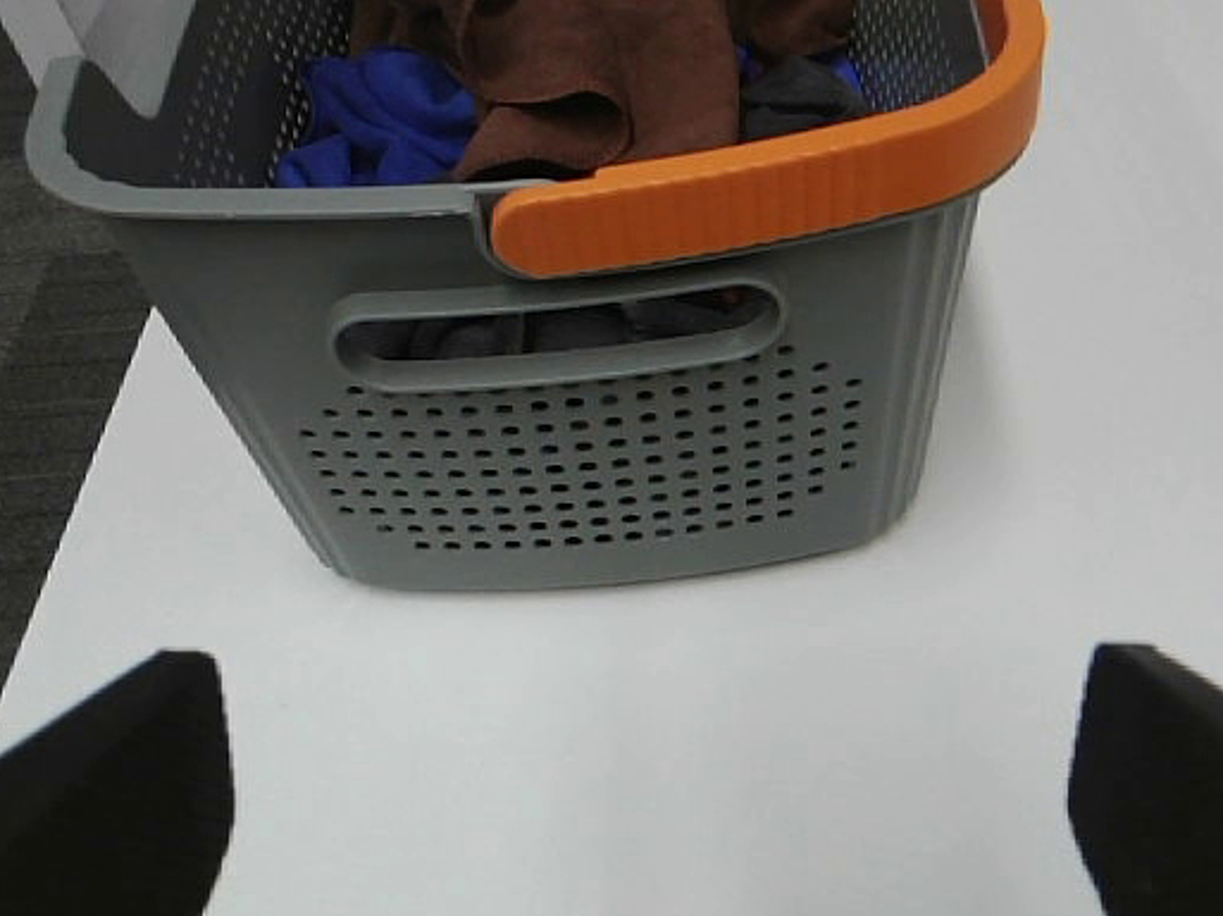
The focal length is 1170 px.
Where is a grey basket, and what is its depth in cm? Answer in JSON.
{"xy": [754, 444], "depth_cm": 36.3}
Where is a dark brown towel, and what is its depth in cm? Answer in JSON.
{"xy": [590, 27], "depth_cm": 44.5}
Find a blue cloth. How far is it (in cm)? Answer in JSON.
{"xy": [394, 118], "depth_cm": 47.8}
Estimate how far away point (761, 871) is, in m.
0.36
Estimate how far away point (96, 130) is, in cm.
32.7
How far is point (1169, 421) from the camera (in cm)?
45.7
